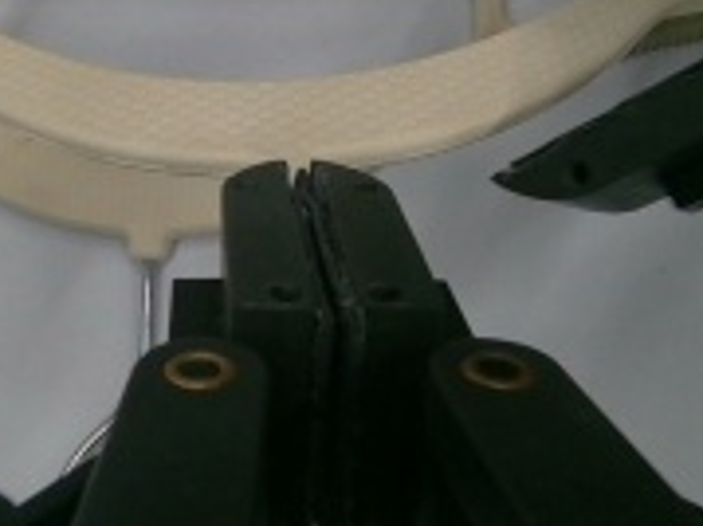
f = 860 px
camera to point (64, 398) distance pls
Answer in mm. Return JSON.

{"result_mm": 171}

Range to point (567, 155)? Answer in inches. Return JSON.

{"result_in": 4.7}

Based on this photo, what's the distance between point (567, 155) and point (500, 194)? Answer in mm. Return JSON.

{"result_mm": 68}

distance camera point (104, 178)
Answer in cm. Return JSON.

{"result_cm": 17.9}

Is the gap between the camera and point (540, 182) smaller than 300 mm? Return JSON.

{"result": true}

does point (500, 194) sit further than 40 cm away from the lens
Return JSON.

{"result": false}

